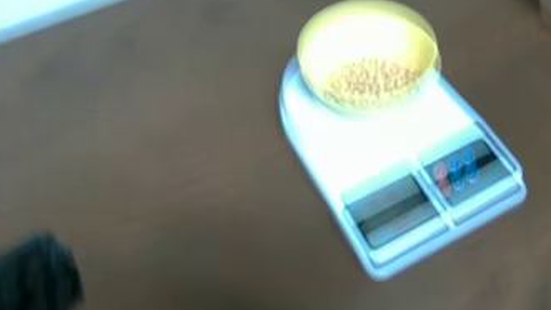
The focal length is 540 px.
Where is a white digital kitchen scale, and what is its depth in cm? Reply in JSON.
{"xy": [413, 167], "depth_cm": 45.1}
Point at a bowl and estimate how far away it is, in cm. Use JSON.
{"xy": [368, 59], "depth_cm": 49.2}
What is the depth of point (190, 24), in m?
0.621
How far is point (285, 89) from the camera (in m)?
0.504
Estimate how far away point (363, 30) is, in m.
0.503
